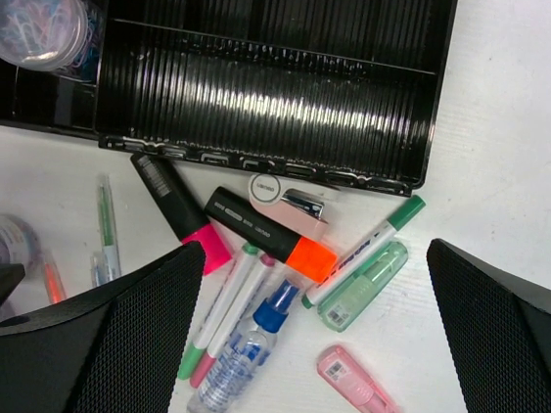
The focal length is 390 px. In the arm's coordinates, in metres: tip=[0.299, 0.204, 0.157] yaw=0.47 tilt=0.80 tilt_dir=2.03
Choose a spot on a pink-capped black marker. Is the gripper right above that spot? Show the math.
Pink-capped black marker: pixel (190, 224)
Going straight down, the gripper lands at: (316, 208)
Offset right in the image ≈ -0.093 m
Offset up in the image ≈ -0.011 m
Image right, in the arm's axes = (cos(yaw), sin(yaw)) = (cos(0.47), sin(0.47)) = (0.892, 0.453)
Image up, in the arm's axes = (-sin(yaw), cos(yaw)) = (-0.453, 0.892)
Move = offset right × image right + offset up × image up = -0.093 × (0.892, 0.453) + (-0.011) × (-0.453, 0.892) = (-0.078, -0.052) m
Target = tip + move = (0.299, 0.204) + (-0.078, -0.052) = (0.221, 0.152) m
Length of the move = √((-0.078)² + (-0.052)²) = 0.094 m
Lined up (within 0.02 m)? 0.094 ≥ 0.02, so no
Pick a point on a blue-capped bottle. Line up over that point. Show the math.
Blue-capped bottle: pixel (251, 344)
Going straight down, the gripper lands at: (316, 208)
Offset right in the image ≈ -0.049 m
Offset up in the image ≈ -0.102 m
Image right, in the arm's axes = (cos(yaw), sin(yaw)) = (cos(0.47), sin(0.47)) = (0.892, 0.453)
Image up, in the arm's axes = (-sin(yaw), cos(yaw)) = (-0.453, 0.892)
Move = offset right × image right + offset up × image up = -0.049 × (0.892, 0.453) + (-0.102) × (-0.453, 0.892) = (0.002, -0.113) m
Target = tip + move = (0.299, 0.204) + (0.002, -0.113) = (0.301, 0.091) m
Length of the move = √(0.002² + (-0.113)²) = 0.113 m
Lined up before the move (within 0.02 m)? 0.113 ≥ 0.02, so no
